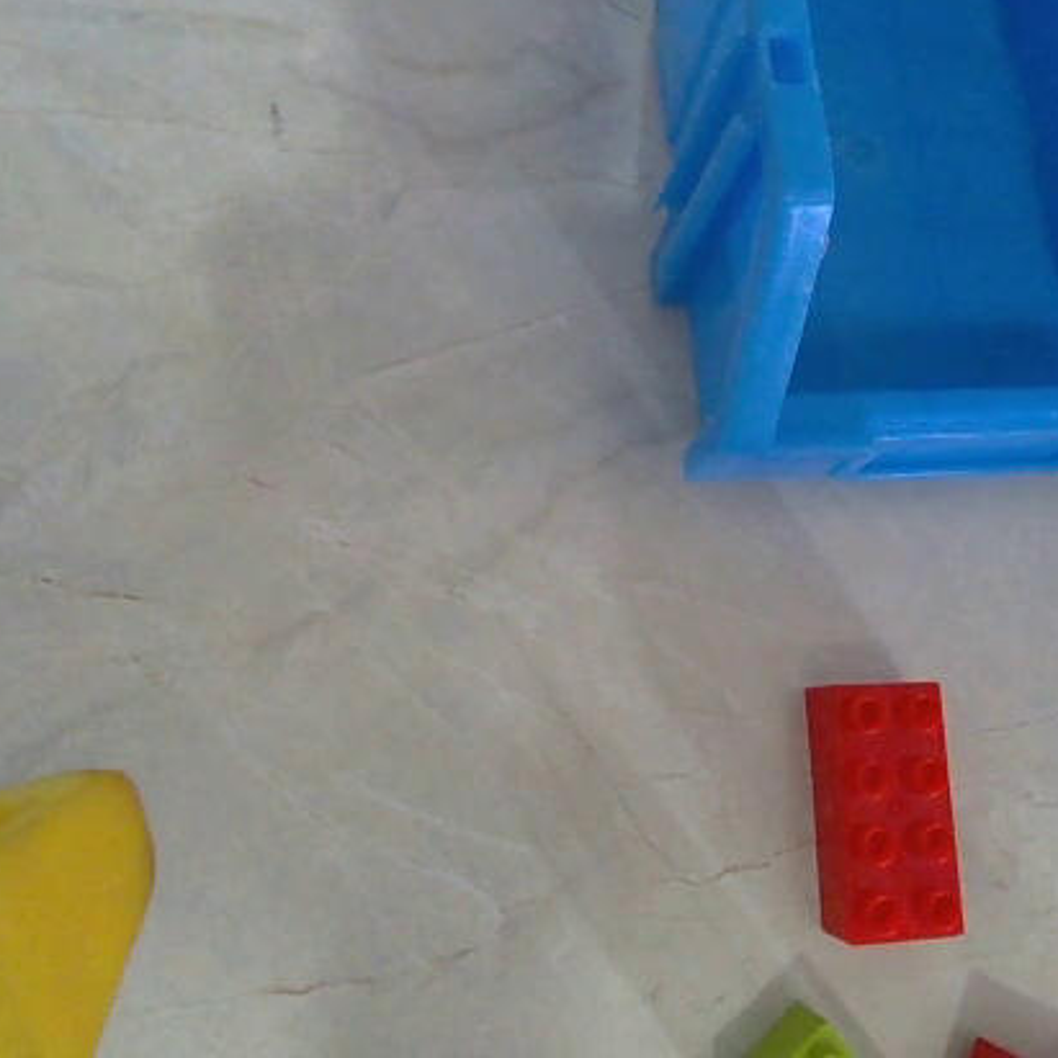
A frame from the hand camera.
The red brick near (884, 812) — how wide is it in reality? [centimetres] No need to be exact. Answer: 4
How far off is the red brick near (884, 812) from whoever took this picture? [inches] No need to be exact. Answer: 10
